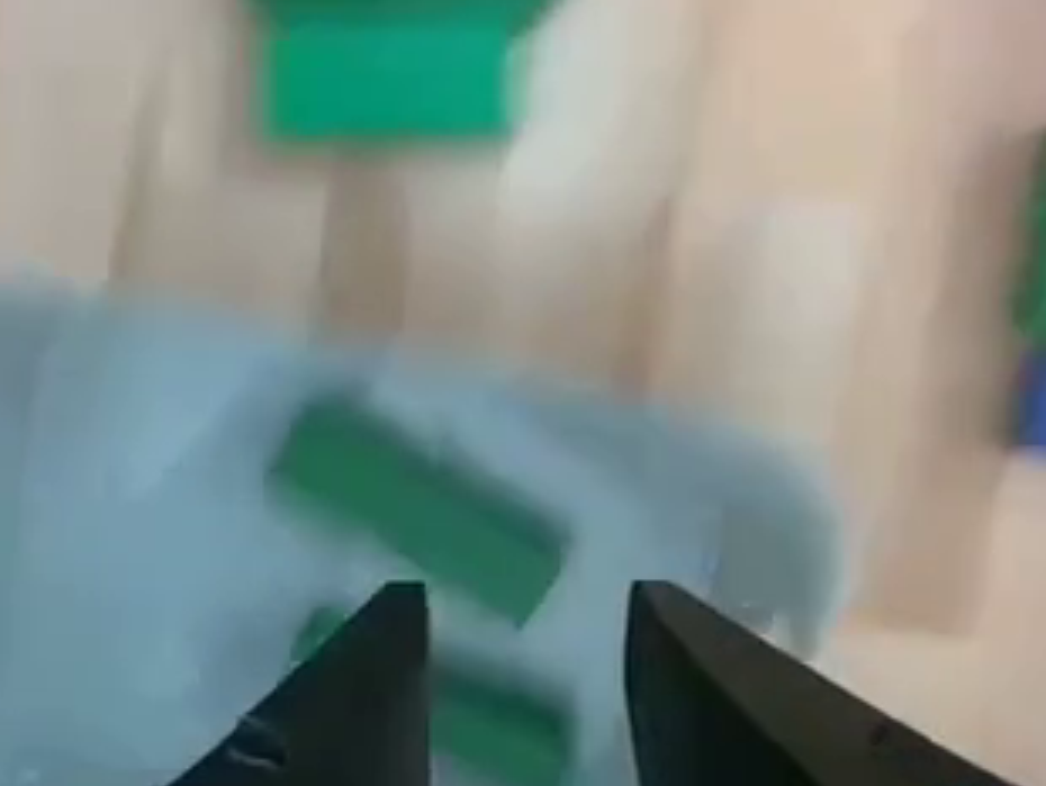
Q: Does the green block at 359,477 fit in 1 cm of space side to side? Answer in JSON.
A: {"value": false}
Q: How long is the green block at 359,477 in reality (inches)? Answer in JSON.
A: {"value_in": 2.9}
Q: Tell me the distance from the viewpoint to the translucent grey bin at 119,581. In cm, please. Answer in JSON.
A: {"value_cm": 29.2}
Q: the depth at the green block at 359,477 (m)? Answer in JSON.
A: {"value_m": 0.265}
